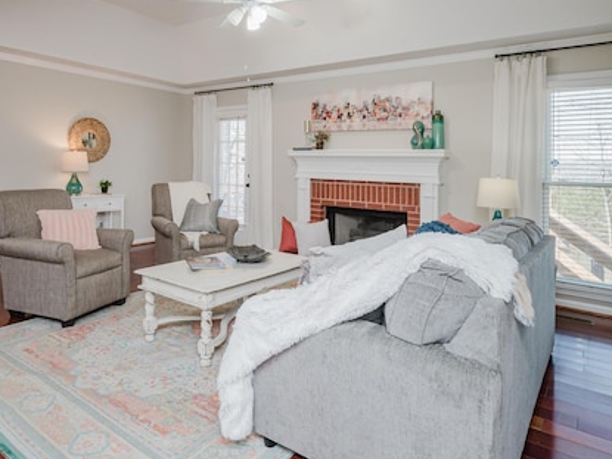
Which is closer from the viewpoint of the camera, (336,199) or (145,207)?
(336,199)

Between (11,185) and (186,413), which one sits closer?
(186,413)

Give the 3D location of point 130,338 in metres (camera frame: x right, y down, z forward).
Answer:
(-1.22, 0.75, 3.05)

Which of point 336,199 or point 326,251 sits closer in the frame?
point 326,251

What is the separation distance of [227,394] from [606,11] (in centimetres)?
402

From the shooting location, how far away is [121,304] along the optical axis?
3.75 metres

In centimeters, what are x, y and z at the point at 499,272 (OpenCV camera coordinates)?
(68, 15, 168)

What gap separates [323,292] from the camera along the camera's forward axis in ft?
6.13

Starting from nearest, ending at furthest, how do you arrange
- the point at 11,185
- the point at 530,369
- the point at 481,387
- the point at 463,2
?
the point at 481,387
the point at 530,369
the point at 463,2
the point at 11,185

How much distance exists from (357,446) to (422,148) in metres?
3.64

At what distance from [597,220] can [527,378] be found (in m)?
2.81

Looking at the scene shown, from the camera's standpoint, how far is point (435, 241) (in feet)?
5.98

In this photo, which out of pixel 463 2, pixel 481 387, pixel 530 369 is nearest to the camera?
pixel 481 387

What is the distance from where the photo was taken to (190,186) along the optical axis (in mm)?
5161

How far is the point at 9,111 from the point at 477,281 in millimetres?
5478

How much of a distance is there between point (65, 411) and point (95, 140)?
176 inches

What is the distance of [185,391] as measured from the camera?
2.42 metres

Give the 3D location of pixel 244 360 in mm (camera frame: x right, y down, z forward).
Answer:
(-264, 542, 1878)

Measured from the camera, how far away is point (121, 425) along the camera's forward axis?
6.85ft

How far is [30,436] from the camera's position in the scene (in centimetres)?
197

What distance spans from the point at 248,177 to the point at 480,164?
10.1 ft

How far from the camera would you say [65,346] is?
114 inches

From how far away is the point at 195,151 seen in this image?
22.4 feet
